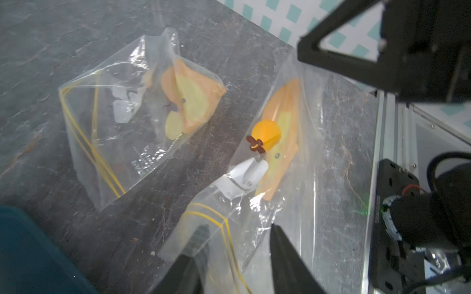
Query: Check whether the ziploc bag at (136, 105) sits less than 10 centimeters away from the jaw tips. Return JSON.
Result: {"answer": false}
